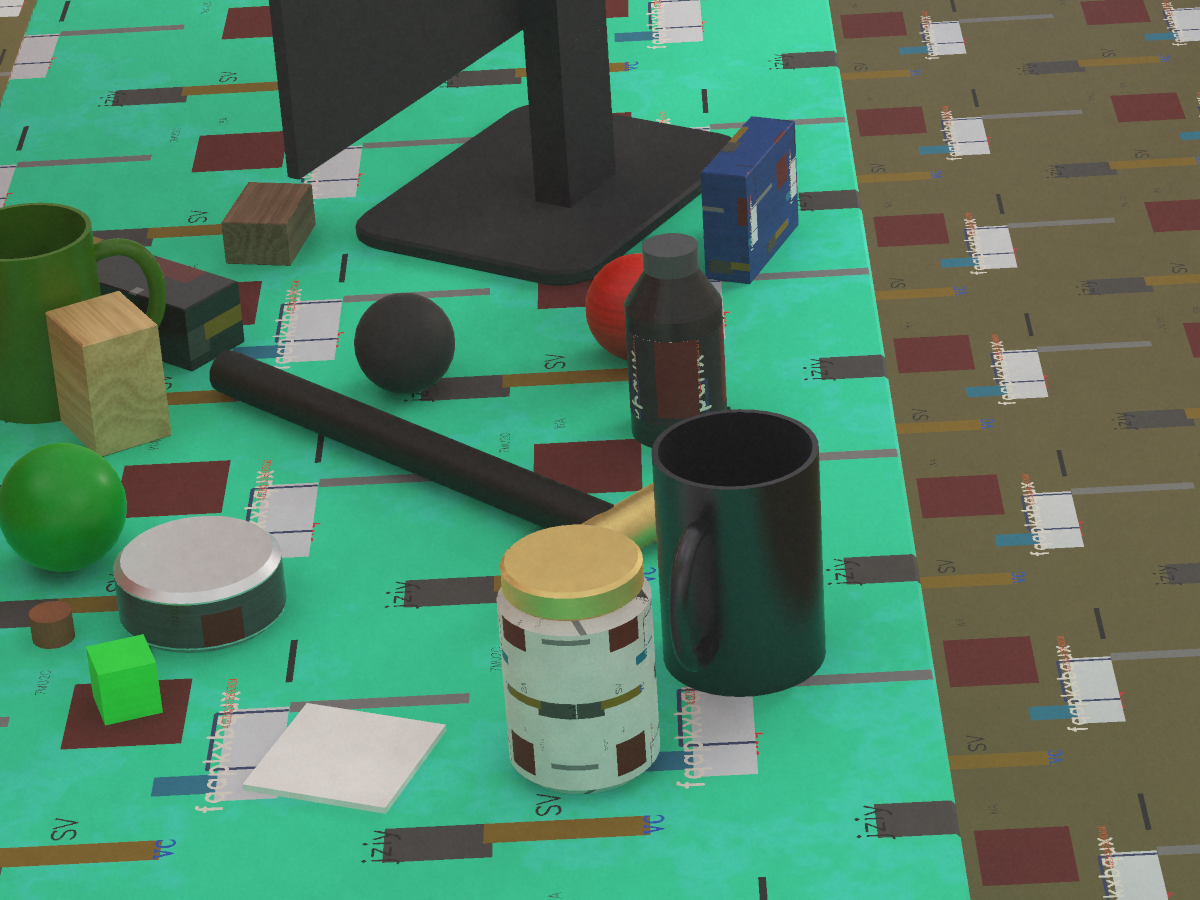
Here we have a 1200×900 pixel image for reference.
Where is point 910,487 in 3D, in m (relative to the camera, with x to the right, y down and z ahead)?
(0.270, 0.033, 3.212)

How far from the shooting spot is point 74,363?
79.42 inches

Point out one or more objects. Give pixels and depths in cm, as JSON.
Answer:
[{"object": "can", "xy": [200, 584], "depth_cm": 183.3}, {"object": "bottle", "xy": [673, 339], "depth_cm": 196.7}]

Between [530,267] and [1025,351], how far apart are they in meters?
1.310

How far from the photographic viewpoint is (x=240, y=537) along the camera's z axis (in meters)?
1.873

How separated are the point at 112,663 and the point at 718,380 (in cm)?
39.1

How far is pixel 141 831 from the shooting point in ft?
5.600

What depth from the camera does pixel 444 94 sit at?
2.454 m

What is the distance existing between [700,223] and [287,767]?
0.624 meters

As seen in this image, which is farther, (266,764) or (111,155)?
(111,155)

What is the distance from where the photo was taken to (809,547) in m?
1.759

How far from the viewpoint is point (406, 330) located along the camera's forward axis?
204.2cm

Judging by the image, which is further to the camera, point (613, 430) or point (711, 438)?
point (613, 430)

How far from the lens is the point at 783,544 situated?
5.724ft

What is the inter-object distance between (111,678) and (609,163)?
2.085 feet

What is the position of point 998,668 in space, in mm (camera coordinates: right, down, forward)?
(318, 174, 2946)

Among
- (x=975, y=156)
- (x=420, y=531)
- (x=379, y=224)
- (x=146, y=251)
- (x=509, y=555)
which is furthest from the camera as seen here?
(x=975, y=156)

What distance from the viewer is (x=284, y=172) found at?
7.732ft
